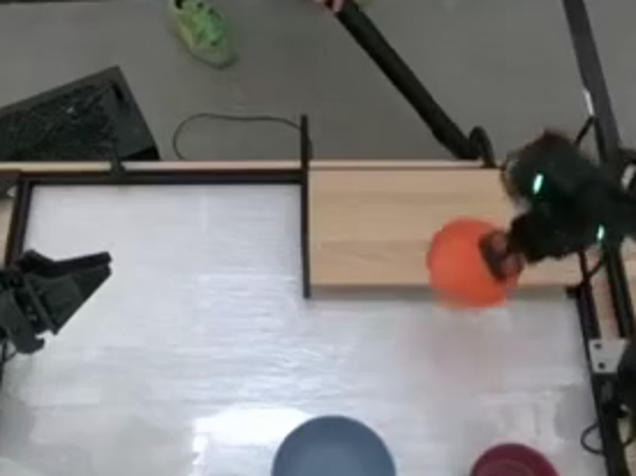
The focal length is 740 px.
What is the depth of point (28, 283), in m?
0.657
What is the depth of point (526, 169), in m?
0.724
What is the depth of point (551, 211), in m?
0.792
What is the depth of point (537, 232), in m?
0.822
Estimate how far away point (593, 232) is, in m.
0.745
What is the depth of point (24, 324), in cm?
63.1
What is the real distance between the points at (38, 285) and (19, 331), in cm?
5.5
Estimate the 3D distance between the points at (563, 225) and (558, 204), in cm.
4.8
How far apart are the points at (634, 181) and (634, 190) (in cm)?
1.5
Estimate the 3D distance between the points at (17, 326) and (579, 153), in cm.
54.4
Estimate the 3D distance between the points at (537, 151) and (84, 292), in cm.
46.3
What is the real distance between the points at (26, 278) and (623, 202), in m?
0.555
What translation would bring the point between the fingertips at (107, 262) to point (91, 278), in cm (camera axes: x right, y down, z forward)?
-0.7, 1.6, -3.3
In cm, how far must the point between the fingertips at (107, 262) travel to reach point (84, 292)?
4.7
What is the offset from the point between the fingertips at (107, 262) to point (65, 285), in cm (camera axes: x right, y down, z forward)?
-2.9, 2.2, -4.1
